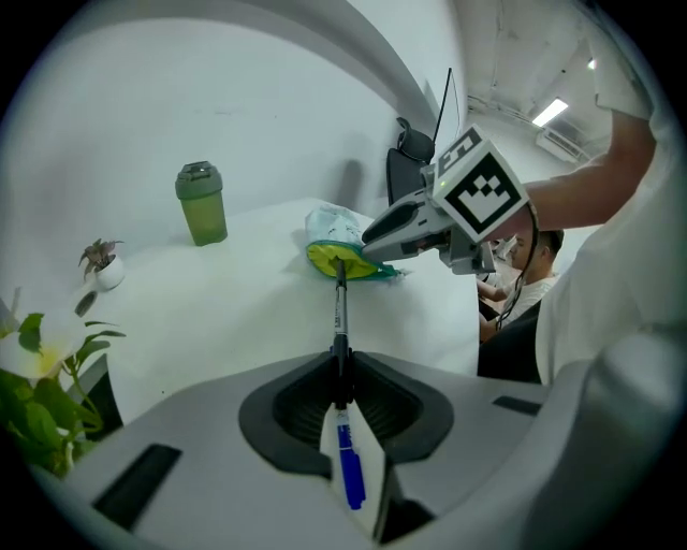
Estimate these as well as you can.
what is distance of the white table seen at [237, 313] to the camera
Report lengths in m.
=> 0.173 m
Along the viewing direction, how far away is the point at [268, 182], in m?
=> 0.506 m
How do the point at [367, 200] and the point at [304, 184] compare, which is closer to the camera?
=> the point at [304, 184]
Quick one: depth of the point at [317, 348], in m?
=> 0.160 m
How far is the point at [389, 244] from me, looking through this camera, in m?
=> 0.184 m
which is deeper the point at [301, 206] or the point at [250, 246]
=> the point at [301, 206]
